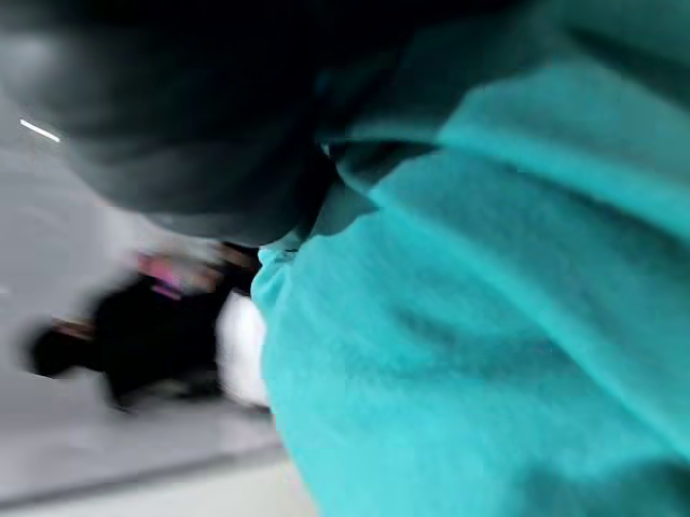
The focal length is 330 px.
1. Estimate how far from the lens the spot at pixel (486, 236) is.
I'd estimate 7.9 cm.
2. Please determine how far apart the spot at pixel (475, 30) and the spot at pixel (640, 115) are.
Looks like 4.5 cm.
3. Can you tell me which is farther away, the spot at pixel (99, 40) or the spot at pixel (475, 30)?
My answer is the spot at pixel (475, 30).
